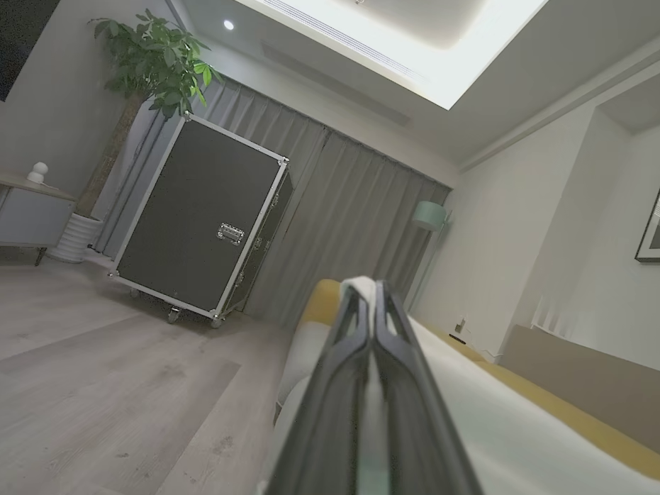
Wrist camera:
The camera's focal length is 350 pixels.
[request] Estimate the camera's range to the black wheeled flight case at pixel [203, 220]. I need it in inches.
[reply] 91.4 inches
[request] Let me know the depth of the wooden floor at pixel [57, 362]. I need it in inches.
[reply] 54.6 inches
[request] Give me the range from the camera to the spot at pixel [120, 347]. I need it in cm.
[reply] 171.7 centimetres
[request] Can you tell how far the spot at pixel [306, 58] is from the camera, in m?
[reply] 3.070 metres
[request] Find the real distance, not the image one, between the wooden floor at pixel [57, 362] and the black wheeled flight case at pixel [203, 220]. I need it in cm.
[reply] 114.1 centimetres
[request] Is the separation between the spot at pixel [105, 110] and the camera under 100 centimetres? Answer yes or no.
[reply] no
